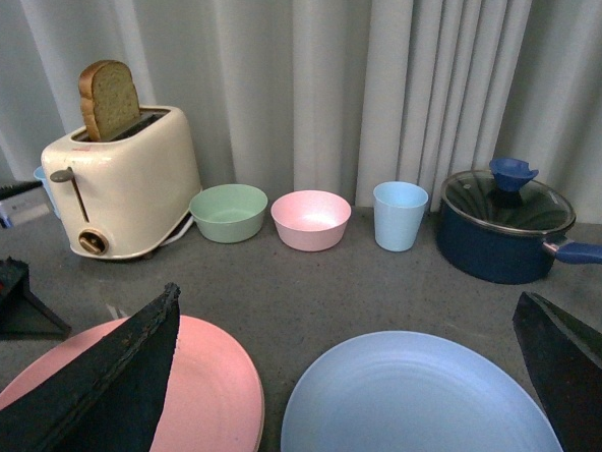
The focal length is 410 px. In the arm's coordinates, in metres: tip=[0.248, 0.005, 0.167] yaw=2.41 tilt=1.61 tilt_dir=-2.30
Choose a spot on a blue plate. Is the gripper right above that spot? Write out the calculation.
Blue plate: at (422, 396)
Going straight down, the gripper lands: below the image
Error right in the image ≈ 0.089 m
Error up in the image ≈ 0.176 m
Image right, in the arm's axes = (cos(yaw), sin(yaw)) = (cos(2.41), sin(2.41)) = (-0.744, 0.668)
Image up, in the arm's axes = (-sin(yaw), cos(yaw)) = (-0.668, -0.744)
Move = error right × image right + error up × image up = 0.089 × (-0.744, 0.668) + 0.176 × (-0.668, -0.744) = (-0.184, -0.071) m
Goal = tip + move = (0.248, 0.005) + (-0.184, -0.071) = (0.064, -0.066) m
Length of the move = √((-0.184)² + (-0.071)²) = 0.197 m
Lined up (within 0.02 m)? 0.197 ≥ 0.02, so no
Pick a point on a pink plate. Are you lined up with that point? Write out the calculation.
Pink plate: at (203, 386)
Going straight down, the gripper lands: below the image
Error right in the image ≈ -0.114 m
Error up in the image ≈ 0.178 m
Image right, in the arm's axes = (cos(yaw), sin(yaw)) = (cos(2.41), sin(2.41)) = (-0.744, 0.668)
Image up, in the arm's axes = (-sin(yaw), cos(yaw)) = (-0.668, -0.744)
Move = error right × image right + error up × image up = -0.114 × (-0.744, 0.668) + 0.178 × (-0.668, -0.744) = (-0.034, -0.209) m
Goal = tip + move = (0.248, 0.005) + (-0.034, -0.209) = (0.214, -0.204) m
Length of the move = √((-0.034)² + (-0.209)²) = 0.212 m
Lined up (within 0.02 m)? 0.212 ≥ 0.02, so no
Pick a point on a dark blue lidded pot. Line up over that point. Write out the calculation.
Dark blue lidded pot: at (505, 223)
Going straight down, the gripper lands: below the image
Error right in the image ≈ 0.220 m
Error up in the image ≈ 0.344 m
Image right, in the arm's axes = (cos(yaw), sin(yaw)) = (cos(2.41), sin(2.41)) = (-0.744, 0.668)
Image up, in the arm's axes = (-sin(yaw), cos(yaw)) = (-0.668, -0.744)
Move = error right × image right + error up × image up = 0.220 × (-0.744, 0.668) + 0.344 × (-0.668, -0.744) = (-0.393, -0.109) m
Goal = tip + move = (0.248, 0.005) + (-0.393, -0.109) = (-0.145, -0.104) m
Length of the move = √((-0.393)² + (-0.109)²) = 0.408 m
Lined up to begin with (within 0.02 m)? 0.408 ≥ 0.02, so no
